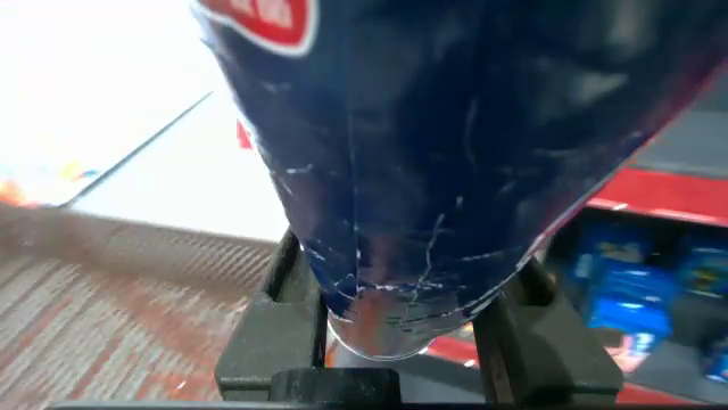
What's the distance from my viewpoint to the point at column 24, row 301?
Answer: 16.8 inches
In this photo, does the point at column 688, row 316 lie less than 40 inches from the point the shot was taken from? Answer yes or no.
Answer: yes
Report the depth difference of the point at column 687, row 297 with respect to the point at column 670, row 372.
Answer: 3.8 inches
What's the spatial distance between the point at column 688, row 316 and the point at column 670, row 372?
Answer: 5.4 inches
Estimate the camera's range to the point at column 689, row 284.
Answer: 28.3 inches
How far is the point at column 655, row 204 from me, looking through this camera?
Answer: 14.9 inches
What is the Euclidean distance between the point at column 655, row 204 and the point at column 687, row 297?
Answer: 20.0 inches
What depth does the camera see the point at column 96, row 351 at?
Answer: 15.4 inches
